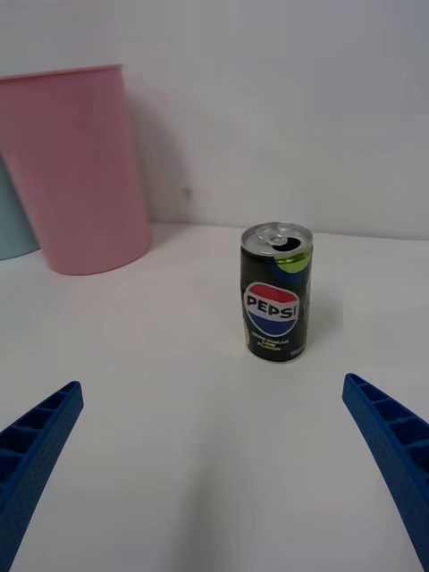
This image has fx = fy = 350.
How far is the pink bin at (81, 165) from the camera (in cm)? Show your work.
Physical span ≈ 21.8 cm
Opposite edges: (53, 72), (91, 273)
Span in the image = √((91 - 53)² + (273 - 72)²) = 205 px
Distance from the camera = focal length · physical span / span in the image = 350 · 21.8 / 205 = 37.2 cm
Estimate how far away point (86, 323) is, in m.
0.360
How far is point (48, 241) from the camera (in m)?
0.423
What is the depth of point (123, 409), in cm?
26.3
